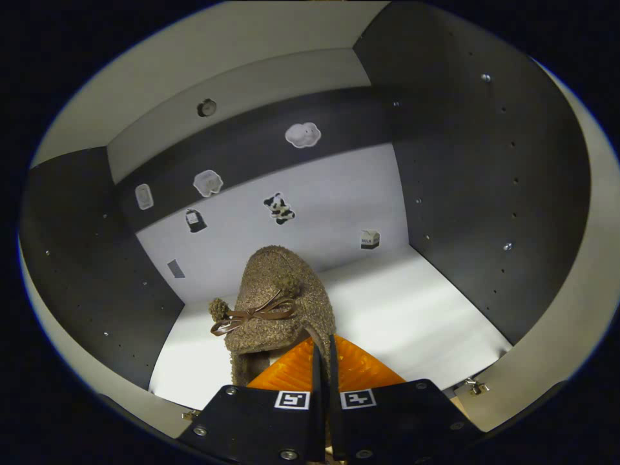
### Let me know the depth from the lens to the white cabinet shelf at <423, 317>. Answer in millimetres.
About 211 mm

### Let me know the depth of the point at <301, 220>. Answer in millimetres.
About 330 mm

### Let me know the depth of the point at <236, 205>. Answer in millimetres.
About 306 mm

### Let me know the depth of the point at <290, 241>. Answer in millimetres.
About 344 mm

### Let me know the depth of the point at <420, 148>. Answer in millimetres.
About 210 mm

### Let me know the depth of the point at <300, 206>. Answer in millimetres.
About 321 mm

